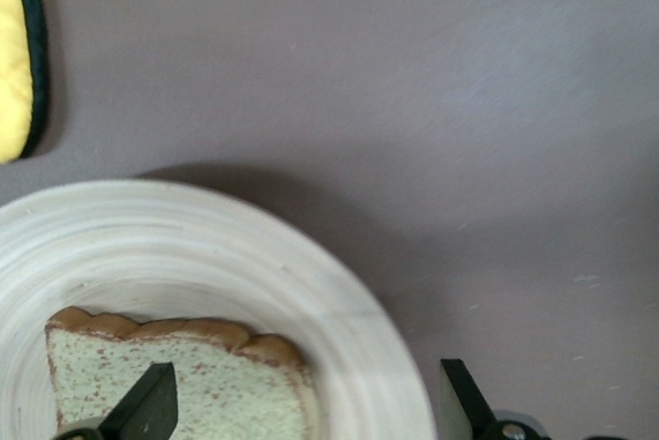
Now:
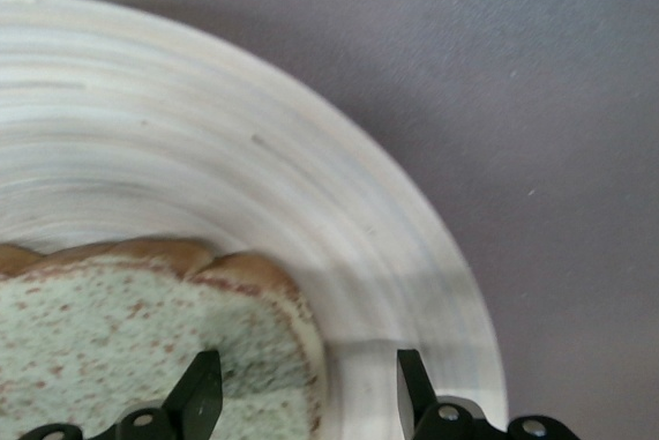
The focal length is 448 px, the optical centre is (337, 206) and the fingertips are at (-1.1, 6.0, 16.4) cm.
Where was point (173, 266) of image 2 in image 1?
[224, 342]
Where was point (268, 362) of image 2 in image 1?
[280, 412]
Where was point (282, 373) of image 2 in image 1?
[288, 420]
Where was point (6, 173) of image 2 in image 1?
[125, 271]
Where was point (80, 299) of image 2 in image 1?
[162, 358]
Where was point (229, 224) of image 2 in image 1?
[262, 316]
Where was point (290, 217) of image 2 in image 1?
[302, 316]
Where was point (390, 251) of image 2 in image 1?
[365, 346]
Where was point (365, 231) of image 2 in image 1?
[349, 331]
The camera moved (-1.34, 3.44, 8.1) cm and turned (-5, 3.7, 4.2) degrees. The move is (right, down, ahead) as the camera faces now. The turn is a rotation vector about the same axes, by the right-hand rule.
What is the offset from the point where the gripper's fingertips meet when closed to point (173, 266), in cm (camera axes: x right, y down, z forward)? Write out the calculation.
In image 1: (224, 342)
Lens distortion: small
Corrected for the turn = (224, 342) rotated by (5, -3.7, -4.2) degrees = (205, 311)
Disparity in y = 311 - 266 = 45 px
Pixels from centre = 311 - 206 = 105 px
Depth = (focal length * move down - pixels from centre * move ahead) / disparity = (448 * 3.44 - 105 * 8.1) / 45 = (1541.12 - 850.5) / 45 = 690.62 / 45 = 15.3 cm
Right of the camera = (x - centre x) * depth / focal length = (173 - 337) * 15.3 / 448 = -5.6 cm
Down from the camera = (y - centre y) * depth / focal length = (266 - 206) * 15.3 / 448 = 2.0 cm
From the fingertips = (right, down, depth) - fingertips = (-5.6, 2.0, 15.3) - (-1.1, 6.0, 16.4) = (-4.5, -4.0, -1.1) cm
Would closing now pinch that exact spot? no
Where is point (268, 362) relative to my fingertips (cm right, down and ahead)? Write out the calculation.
In image 1: (280, 412)
Lens distortion: small, but the shift is too small to rely on once the turn is undone
Estimated depth ~ 15.7 cm
Right of the camera = (x - centre x) * depth / focal length = (268 - 337) * 15.7 / 448 = -2.4 cm
Down from the camera = (y - centre y) * depth / focal length = (362 - 206) * 15.7 / 448 = 5.5 cm
From the fingertips = (right, down, depth) - fingertips = (-2.4, 5.5, 15.7) - (-1.1, 6.0, 16.4) = (-1.3, -0.5, -0.7) cm
Would closing now pinch that exact spot? yes
